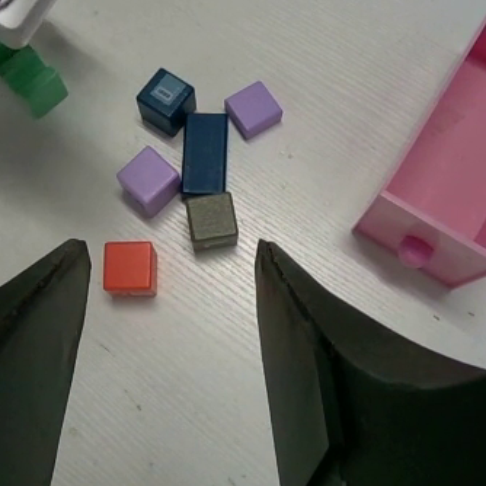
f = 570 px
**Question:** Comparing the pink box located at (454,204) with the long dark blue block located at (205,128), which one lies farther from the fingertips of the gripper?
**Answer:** The pink box.

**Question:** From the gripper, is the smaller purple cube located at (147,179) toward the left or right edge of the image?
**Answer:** Left.

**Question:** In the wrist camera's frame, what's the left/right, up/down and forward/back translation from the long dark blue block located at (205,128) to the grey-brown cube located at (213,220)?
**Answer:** 0.004 m to the right, 0.061 m down, 0.036 m back.

